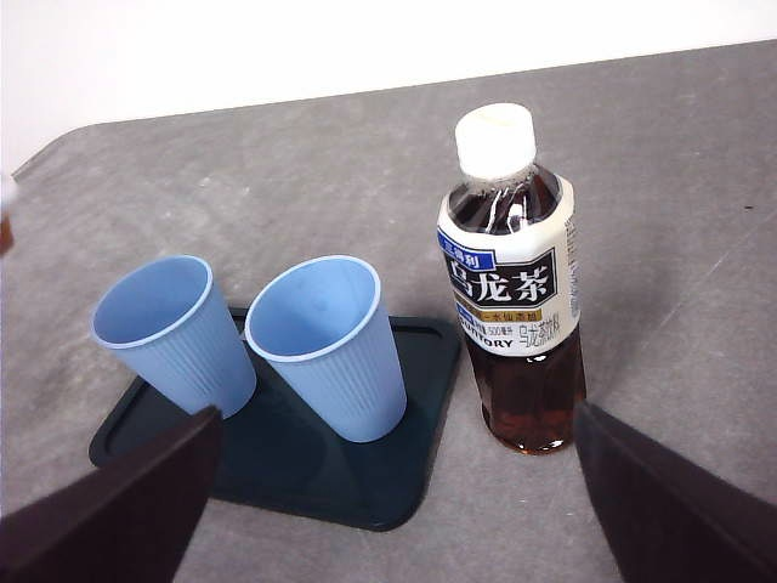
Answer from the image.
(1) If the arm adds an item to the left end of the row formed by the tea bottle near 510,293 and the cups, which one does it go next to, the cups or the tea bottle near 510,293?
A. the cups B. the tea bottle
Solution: A
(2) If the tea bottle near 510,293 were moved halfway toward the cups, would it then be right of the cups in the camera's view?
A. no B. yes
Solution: B
